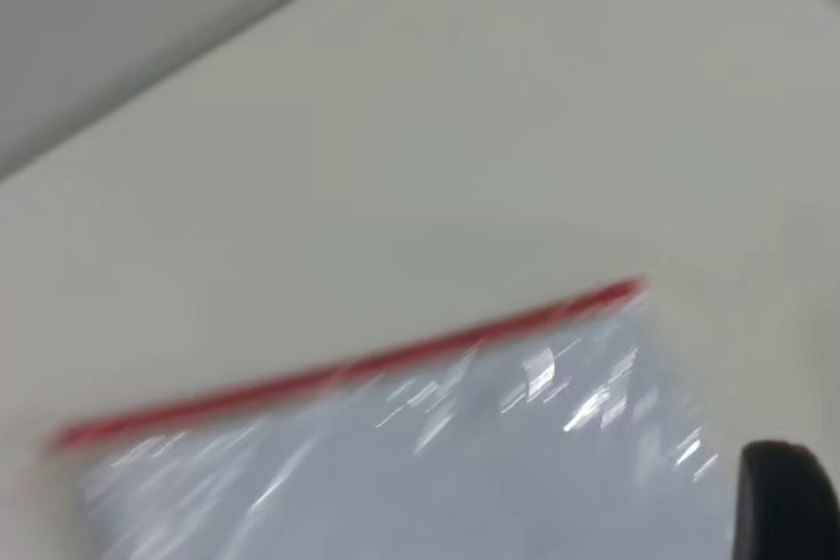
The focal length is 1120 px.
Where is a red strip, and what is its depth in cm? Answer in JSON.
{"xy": [295, 387], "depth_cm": 54.1}
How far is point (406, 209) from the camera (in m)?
0.616
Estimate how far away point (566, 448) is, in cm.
58.0
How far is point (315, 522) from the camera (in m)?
0.511
